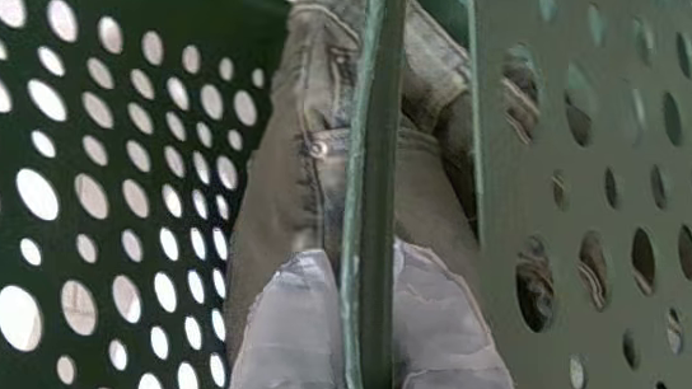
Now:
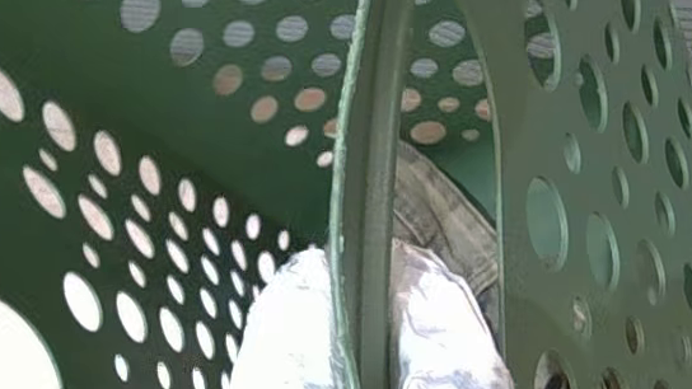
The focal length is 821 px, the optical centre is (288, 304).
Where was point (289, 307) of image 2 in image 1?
moved
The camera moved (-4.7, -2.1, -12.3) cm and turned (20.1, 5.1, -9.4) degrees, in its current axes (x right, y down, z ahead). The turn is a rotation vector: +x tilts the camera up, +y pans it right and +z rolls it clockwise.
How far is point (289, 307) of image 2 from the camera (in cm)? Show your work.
Same point in image 1: it moved, so can't triangulate
Depth ~ 11.2 cm
